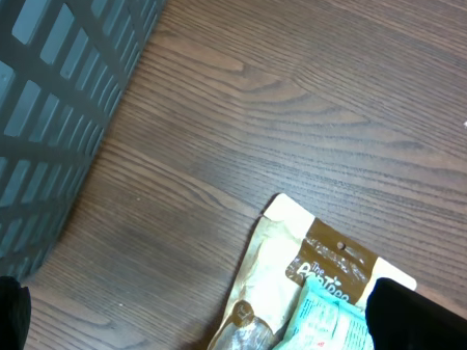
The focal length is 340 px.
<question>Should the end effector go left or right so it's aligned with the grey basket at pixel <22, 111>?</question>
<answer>left</answer>
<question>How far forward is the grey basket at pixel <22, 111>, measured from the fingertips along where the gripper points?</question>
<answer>3.5 in</answer>
